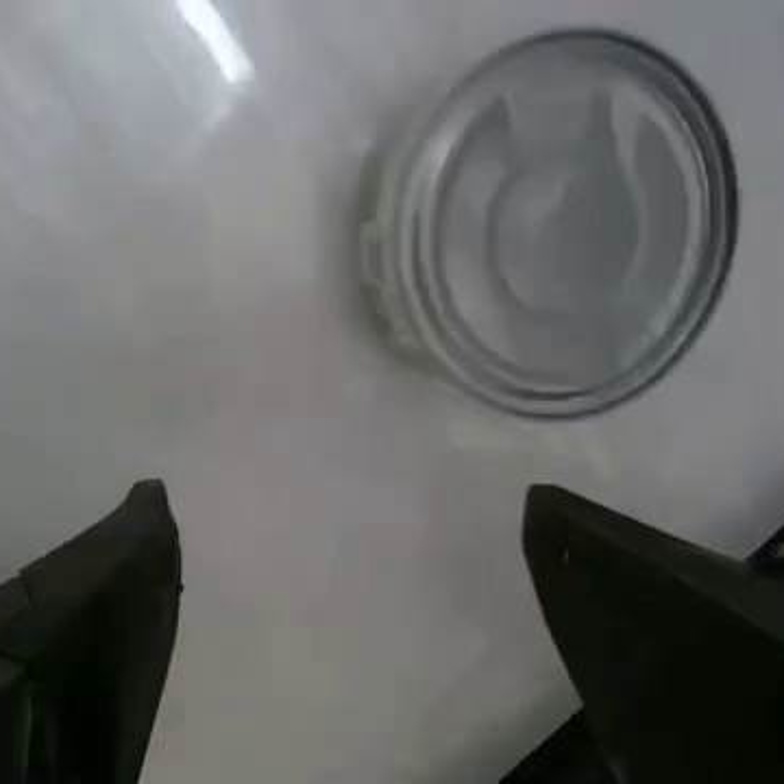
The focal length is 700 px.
Looking through the camera, the silver-topped tin at (x=549, y=218) is about 16.6 cm away.
Taken left-right from the claw, the silver-topped tin at (x=549, y=218) is located 4.9 cm to the right.
The tool-frame vertical offset from the gripper line to the silver-topped tin at (x=549, y=218) comes out to 3.7 cm up.
